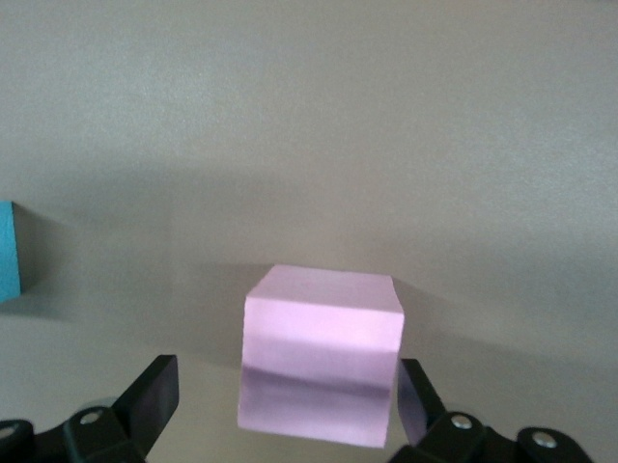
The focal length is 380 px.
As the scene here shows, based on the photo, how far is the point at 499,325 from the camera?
0.198m

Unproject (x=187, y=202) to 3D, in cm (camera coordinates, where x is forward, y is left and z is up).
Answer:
(20.7, 6.9, 1.9)

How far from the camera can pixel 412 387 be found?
128 millimetres

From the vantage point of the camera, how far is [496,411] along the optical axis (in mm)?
204

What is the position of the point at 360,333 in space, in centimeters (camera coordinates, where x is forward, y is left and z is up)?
(14.0, -1.8, -3.7)

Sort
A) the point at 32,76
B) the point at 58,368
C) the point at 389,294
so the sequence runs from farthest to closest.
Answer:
the point at 58,368 > the point at 32,76 > the point at 389,294

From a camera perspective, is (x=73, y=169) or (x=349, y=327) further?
(x=73, y=169)

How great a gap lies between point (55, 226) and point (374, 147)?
7.43 inches

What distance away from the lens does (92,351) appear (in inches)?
8.93

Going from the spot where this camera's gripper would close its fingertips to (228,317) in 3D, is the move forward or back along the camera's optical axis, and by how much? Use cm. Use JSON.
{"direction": "forward", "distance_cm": 5.0}

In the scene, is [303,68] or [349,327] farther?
[303,68]

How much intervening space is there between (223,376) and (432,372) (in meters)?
0.119

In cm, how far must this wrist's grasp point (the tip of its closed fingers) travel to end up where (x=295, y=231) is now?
7.5

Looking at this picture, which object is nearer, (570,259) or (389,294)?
(389,294)

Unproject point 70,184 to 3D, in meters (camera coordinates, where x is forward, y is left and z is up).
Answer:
(0.214, 0.139, 0.029)

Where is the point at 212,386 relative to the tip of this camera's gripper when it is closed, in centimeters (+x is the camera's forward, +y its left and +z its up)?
(5.7, 4.9, -2.7)

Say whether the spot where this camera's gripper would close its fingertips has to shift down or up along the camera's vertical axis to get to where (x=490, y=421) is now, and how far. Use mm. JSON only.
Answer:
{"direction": "down", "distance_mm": 41}

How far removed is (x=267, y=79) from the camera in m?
0.194

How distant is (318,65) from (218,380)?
18.5 centimetres

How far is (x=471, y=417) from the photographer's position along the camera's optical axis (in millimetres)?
106

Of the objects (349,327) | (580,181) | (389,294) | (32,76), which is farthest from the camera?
(32,76)

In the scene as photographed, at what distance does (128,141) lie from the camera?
0.206m

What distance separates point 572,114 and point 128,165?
231mm

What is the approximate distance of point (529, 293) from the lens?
0.636ft

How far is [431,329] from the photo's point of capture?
0.202 m

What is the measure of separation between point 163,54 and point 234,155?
0.065m

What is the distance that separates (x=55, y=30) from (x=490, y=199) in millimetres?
249
